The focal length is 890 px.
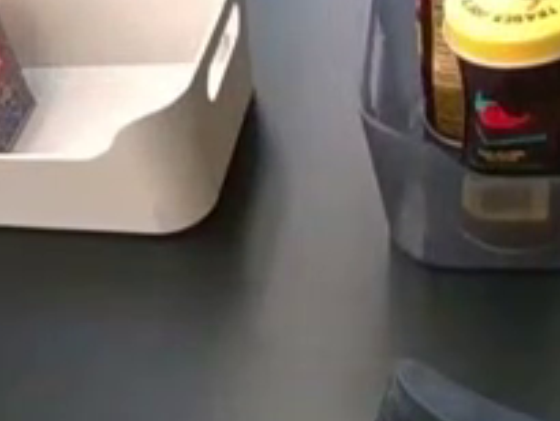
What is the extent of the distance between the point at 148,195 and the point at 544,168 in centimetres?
15.9

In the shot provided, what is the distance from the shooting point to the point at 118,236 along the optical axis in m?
0.43

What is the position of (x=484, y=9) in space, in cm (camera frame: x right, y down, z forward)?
(6.4, -6.5, 31.7)

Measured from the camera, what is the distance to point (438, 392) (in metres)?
0.10

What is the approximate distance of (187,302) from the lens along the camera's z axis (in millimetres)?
397

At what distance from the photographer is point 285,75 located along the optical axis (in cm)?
49.4

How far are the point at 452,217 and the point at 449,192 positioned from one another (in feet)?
0.05

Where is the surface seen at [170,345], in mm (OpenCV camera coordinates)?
(-48, 59, 382)

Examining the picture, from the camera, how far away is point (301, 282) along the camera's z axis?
397 millimetres

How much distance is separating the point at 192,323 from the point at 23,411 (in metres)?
0.08

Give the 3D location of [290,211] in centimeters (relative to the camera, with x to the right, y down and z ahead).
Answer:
(0.3, 0.1, 42.5)

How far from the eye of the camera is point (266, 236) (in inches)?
16.41

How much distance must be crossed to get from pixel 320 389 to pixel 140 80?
0.732 ft

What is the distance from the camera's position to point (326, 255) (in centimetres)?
40.5

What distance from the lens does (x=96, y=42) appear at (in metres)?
0.50

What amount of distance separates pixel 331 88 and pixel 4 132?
17.8 centimetres

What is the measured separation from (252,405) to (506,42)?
16.1 centimetres

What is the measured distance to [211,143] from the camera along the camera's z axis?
1.348ft
